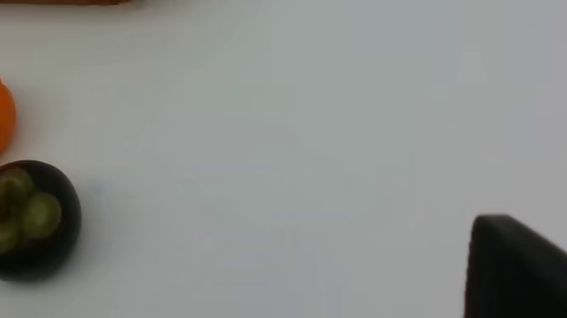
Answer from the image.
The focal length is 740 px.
Query: Left/right offset of the dark mangosteen with respect to the end effector in cm? Tell me briefly.
Result: 8.9 cm left, approximately.
Query: How far ahead, along the approach direction, is the dark mangosteen from the gripper fingers in cm? Tell me briefly.
Result: That'd be 22.0 cm.
